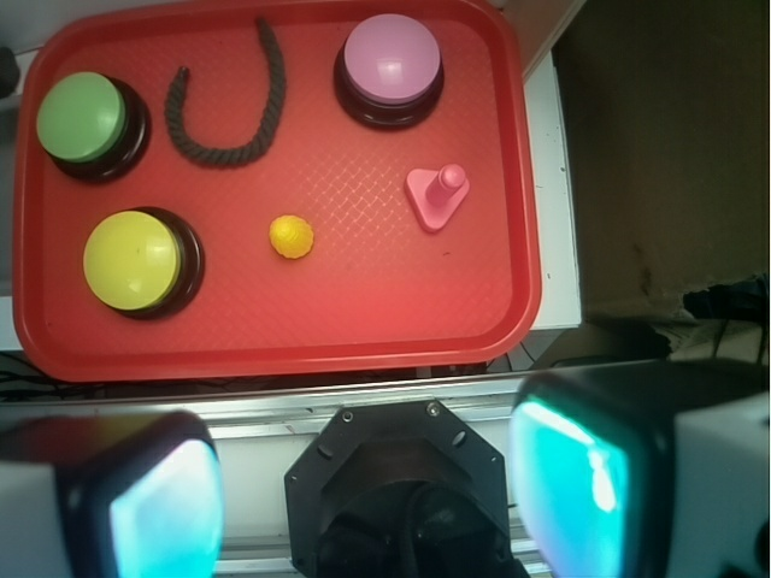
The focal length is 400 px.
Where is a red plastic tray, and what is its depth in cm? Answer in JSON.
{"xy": [242, 349], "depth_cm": 29.8}
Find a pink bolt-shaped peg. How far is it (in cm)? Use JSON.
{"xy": [437, 195], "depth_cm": 28.2}
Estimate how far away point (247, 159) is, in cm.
29.8
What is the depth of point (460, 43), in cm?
30.5
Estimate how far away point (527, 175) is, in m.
0.29
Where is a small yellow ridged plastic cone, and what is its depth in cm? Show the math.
Location: (290, 236)
Edges: (270, 237), (313, 237)
Apparent size = 313 - 270 = 43 px
Real size ≈ 3.1 cm
Depth = focal length × real size / apparent size = 400 × 3.1 / 43 = 28.8 cm
